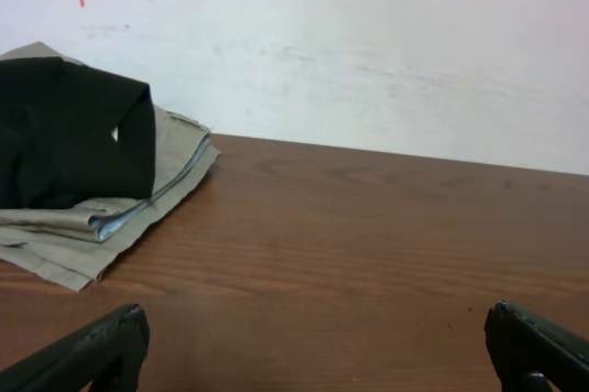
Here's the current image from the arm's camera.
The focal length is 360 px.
Question: How far must you still advance to be level with the black garment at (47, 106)?
A) 48.0 cm
B) 26.2 cm
Answer: B

Question: State the lateral offset of the black garment with respect to the gripper tips.
A) right by 25.3 cm
B) left by 25.3 cm
Answer: B

